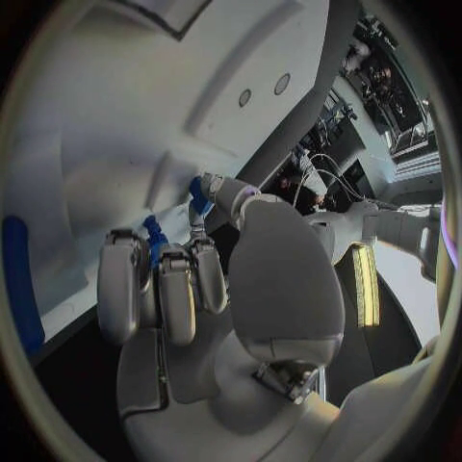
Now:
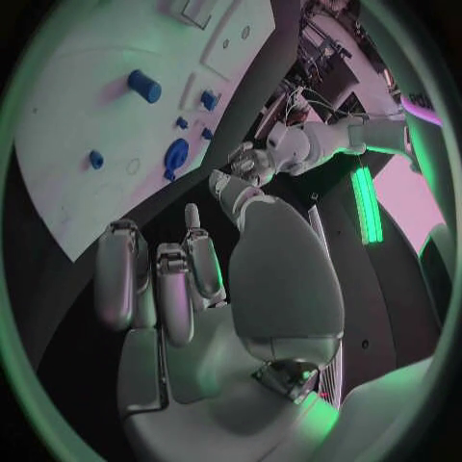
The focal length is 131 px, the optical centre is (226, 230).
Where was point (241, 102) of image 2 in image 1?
[249, 174]
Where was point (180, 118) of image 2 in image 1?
[149, 219]
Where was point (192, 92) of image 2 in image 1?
[166, 187]
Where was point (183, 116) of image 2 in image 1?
[155, 214]
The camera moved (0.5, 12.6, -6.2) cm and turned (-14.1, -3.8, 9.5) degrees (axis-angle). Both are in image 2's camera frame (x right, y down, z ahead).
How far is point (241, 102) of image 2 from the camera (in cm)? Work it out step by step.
In image 1: (249, 174)
Lens distortion: too large to triangulate
Depth ~ 32.6 cm
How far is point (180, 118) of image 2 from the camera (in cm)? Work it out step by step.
In image 1: (149, 219)
Lens distortion: too large to triangulate
Depth ~ 18.3 cm
